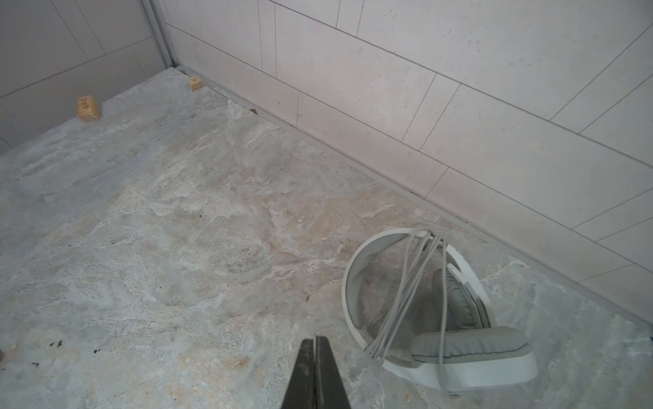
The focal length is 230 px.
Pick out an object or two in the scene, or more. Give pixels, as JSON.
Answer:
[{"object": "pale-grey headphones", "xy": [442, 319]}]

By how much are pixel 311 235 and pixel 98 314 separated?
31.8 centimetres

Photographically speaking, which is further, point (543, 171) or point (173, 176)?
point (173, 176)

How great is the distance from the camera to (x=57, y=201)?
36.3 cm

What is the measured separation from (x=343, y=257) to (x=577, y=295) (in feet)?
1.39

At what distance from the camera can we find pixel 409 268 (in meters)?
0.30

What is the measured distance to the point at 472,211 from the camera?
0.48 m

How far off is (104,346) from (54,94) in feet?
1.71

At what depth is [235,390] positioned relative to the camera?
27.1cm

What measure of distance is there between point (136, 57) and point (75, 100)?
6.61 inches

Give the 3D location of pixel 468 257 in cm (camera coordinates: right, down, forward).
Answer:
(25.8, 9.2, 43.2)

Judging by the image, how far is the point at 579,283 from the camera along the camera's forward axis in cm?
45.4

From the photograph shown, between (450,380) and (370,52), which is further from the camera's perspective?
(370,52)

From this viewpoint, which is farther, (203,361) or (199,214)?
(199,214)

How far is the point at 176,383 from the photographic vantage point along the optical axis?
0.868 ft

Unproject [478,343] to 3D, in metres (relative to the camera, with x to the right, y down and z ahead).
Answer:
(0.149, 0.128, 0.227)

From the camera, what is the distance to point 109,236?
0.35m

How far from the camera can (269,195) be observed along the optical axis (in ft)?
1.43
